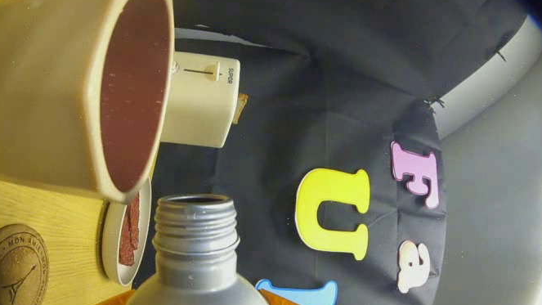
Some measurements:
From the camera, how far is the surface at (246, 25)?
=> Looks like 35.9 inches.
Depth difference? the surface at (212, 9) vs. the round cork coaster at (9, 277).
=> About 28.9 inches.
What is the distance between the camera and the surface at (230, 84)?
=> Somewhere near 16.6 inches.
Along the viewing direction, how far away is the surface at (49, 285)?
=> Looks like 5.2 inches.
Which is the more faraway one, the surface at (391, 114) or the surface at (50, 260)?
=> It would be the surface at (391, 114).
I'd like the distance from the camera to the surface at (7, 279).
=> 3.2 inches or so.
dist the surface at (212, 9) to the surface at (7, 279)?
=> Roughly 39.4 inches in a straight line.
